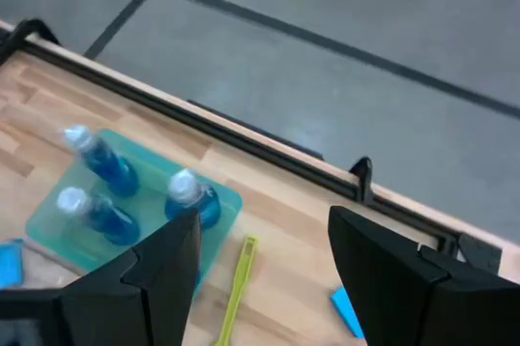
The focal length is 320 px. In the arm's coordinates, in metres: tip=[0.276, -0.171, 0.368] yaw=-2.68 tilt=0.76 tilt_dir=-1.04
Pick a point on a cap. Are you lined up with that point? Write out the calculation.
Cap: at (184, 186)
Where the gripper would land if lowered straight down: (267, 285)
Gap right in the image ≈ -0.089 m
Gap up in the image ≈ 0.092 m
Image right, in the arm's axes = (cos(yaw), sin(yaw)) = (cos(-2.68), sin(-2.68)) = (-0.895, -0.445)
Image up, in the arm's axes = (-sin(yaw), cos(yaw)) = (0.445, -0.895)
Move = gap right * image right + gap up * image up = -0.089 * (-0.895, -0.445) + 0.092 * (0.445, -0.895) = (0.121, -0.043) m
Target = tip + move = (0.276, -0.171) + (0.121, -0.043) = (0.397, -0.214) m
Distance to move = sqrt(0.121^2 + (-0.043)^2) = 0.128 m
Lined up (within 0.02 m)? 0.128 >= 0.02, so no
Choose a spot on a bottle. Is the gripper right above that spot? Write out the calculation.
Bottle: at (106, 163)
Where the gripper would land if lowered straight down: (267, 285)
Gap right in the image ≈ -0.209 m
Gap up in the image ≈ 0.144 m
Image right, in the arm's axes = (cos(yaw), sin(yaw)) = (cos(-2.68), sin(-2.68)) = (-0.895, -0.445)
Image up, in the arm's axes = (-sin(yaw), cos(yaw)) = (0.445, -0.895)
Move = gap right * image right + gap up * image up = -0.209 * (-0.895, -0.445) + 0.144 * (0.445, -0.895) = (0.251, -0.036) m
Target = tip + move = (0.276, -0.171) + (0.251, -0.036) = (0.527, -0.207) m
Distance to move = sqrt(0.251^2 + (-0.036)^2) = 0.254 m
Lined up (within 0.02 m)? 0.254 >= 0.02, so no
